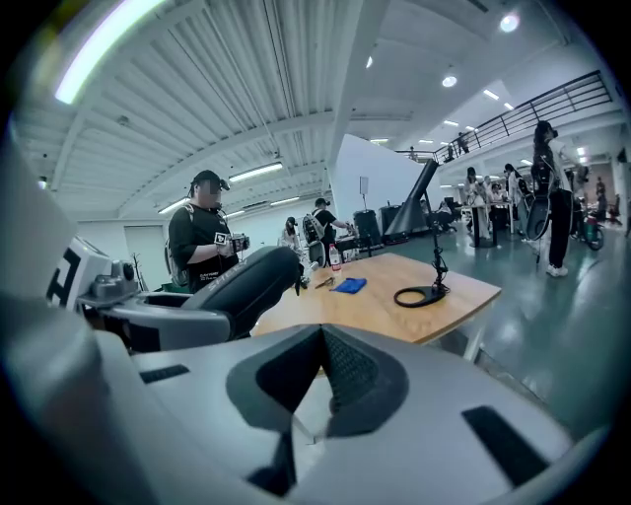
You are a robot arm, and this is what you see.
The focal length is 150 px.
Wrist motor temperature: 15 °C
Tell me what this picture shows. It shows a wide fisheye view past grey and black robot parts toward a wooden-topped table in a spacious hall with several people standing around.
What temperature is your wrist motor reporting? My wrist motor is reporting 15 °C.
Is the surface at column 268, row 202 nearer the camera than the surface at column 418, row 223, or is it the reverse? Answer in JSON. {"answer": "surface at column 418, row 223"}
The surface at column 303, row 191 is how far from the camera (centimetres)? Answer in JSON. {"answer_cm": 496}
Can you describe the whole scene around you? You are in a large, bright indoor hall with a white ribbed ceiling, strip lights and a shiny green-grey floor. In front of you is a wooden-topped table with a blue cloth, a bottle and a black stand on it. A person in a black cap and dark T-shirt stands to the left, and more people are gathered in the background near a raised railing.
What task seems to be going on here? No clear manipulation task is visible; you seem to be idle beside a table while a person nearby holds a device.
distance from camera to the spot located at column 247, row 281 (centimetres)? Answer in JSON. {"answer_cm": 13}
